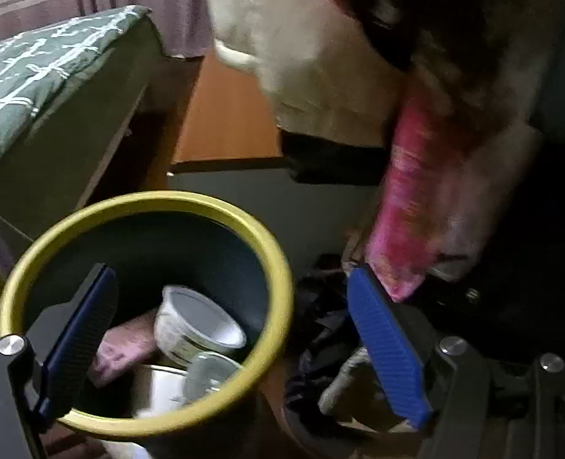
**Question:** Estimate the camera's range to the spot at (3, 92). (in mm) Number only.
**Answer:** 882

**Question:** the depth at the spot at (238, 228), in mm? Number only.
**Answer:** 328

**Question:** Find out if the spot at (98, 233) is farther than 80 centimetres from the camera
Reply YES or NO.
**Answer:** NO.

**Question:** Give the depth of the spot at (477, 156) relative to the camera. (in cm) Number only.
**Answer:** 17.8

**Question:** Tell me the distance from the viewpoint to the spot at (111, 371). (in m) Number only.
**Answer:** 0.317

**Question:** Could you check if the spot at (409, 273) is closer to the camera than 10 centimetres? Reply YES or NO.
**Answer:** NO.

